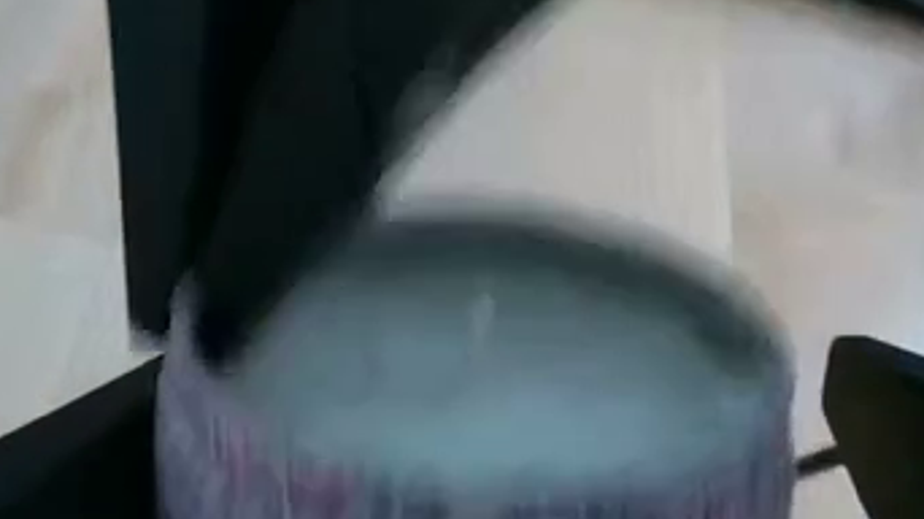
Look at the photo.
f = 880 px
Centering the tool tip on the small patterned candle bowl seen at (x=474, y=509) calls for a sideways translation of 0.7 centimeters left.
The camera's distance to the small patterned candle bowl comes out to 6.8 centimeters.
